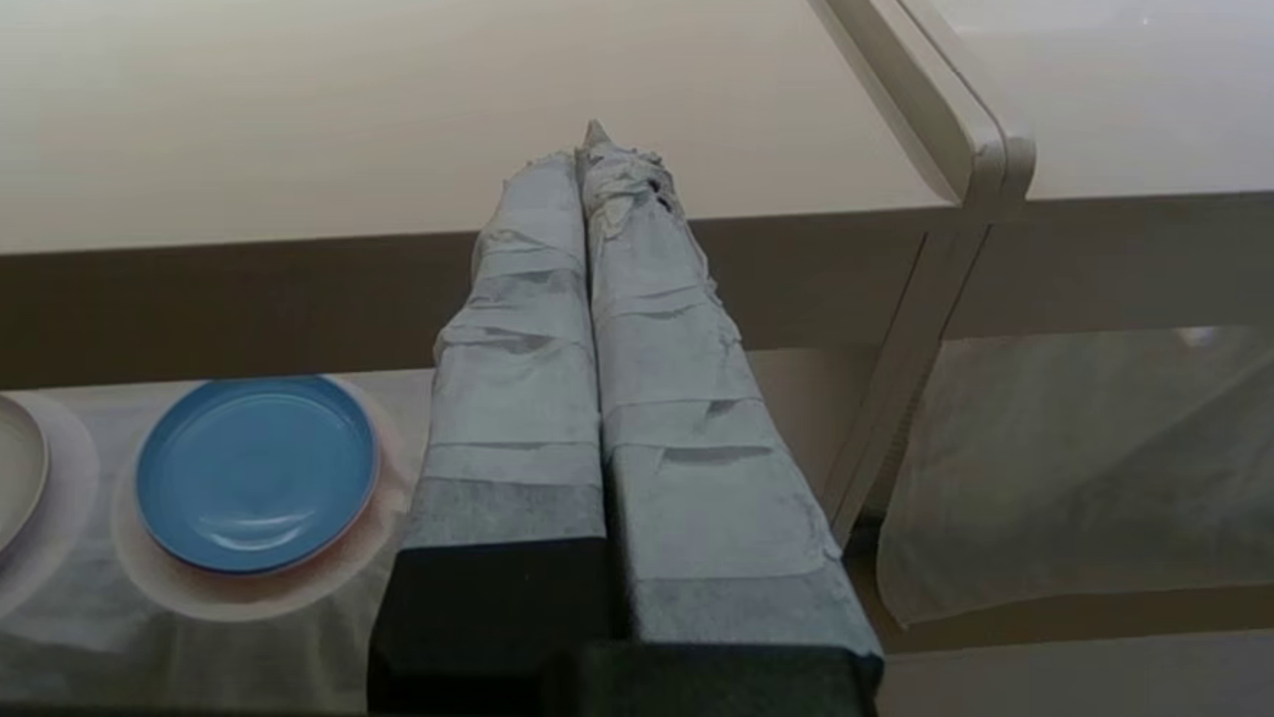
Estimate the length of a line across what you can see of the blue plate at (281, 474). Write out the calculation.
Real size ≈ 19.3 cm
Opposite edges: (137, 480), (376, 471)
Size in the image = √((376 − 137)² + (480 − 471)²) = 239 px
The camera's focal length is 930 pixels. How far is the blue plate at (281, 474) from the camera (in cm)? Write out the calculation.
Distance from the camera = focal length × real size ÷ size in the image = 930 × 19.3 ÷ 239 = 75.1 cm
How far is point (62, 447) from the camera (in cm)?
79.4
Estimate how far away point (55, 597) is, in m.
0.70
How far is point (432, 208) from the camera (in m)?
0.40
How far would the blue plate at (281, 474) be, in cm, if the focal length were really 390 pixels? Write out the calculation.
Distance from the camera = focal length × real size ÷ size in the image = 390 × 19.3 ÷ 239 = 31.5 cm
